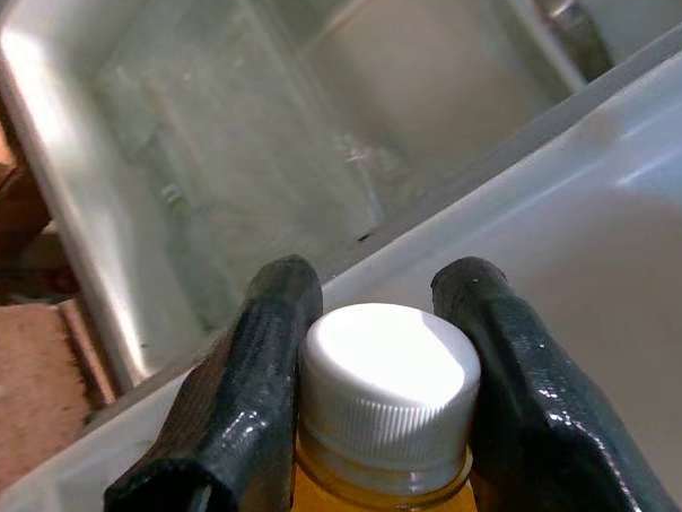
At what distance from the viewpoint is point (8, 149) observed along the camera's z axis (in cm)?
43.6

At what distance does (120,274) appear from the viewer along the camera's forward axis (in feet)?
1.347

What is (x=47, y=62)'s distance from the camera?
0.475m

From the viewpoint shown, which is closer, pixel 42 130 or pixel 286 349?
pixel 286 349

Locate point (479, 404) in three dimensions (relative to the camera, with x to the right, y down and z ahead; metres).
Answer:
(0.021, 0.022, 0.069)

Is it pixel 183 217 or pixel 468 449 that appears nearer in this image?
pixel 468 449

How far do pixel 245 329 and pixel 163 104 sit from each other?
1.550 ft

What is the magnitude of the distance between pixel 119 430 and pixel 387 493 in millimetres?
179

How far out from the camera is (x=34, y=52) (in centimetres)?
46.6

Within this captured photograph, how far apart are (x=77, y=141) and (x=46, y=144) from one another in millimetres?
32

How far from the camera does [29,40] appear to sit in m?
0.462

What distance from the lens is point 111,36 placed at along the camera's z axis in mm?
493

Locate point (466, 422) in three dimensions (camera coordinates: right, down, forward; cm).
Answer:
(1.8, 2.4, 6.6)

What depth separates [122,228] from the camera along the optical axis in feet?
1.436

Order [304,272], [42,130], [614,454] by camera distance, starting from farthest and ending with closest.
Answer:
[42,130] > [304,272] > [614,454]

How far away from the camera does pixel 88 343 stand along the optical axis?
0.395 metres

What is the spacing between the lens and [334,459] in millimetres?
67

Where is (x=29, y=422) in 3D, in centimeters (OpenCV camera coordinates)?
(-23.1, 12.3, 33.5)

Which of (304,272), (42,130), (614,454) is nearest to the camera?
(614,454)

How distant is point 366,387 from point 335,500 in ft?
0.067

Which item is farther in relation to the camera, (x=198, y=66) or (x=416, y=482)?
(x=198, y=66)

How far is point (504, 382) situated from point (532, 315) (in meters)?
0.014
